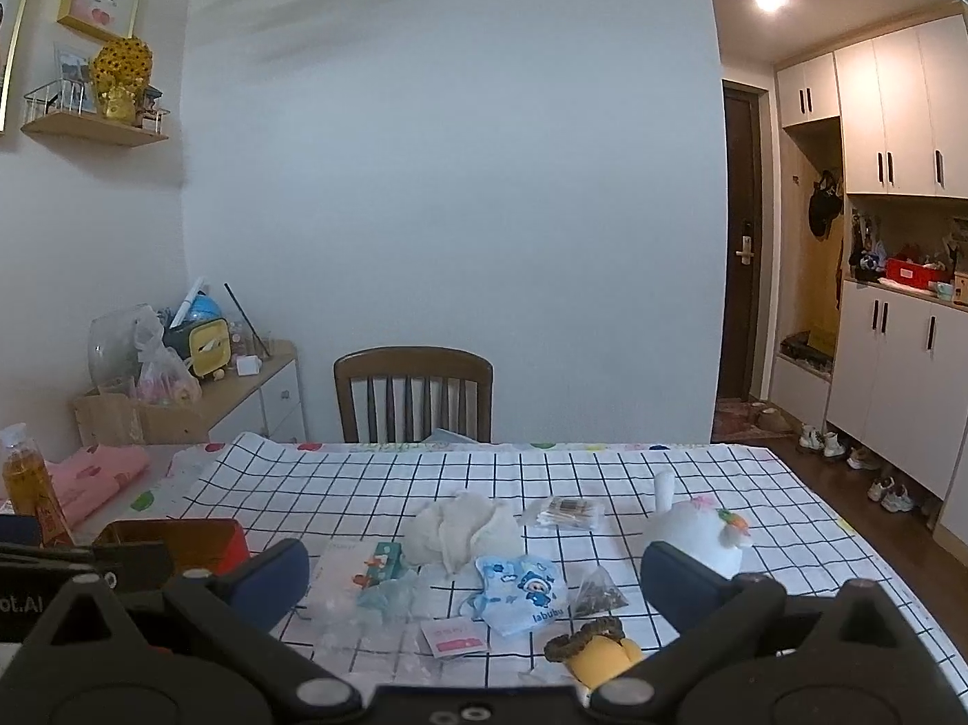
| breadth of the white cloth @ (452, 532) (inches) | 4.9 |
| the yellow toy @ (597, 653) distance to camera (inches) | 14.4 |
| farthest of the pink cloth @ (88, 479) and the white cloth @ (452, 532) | pink cloth |
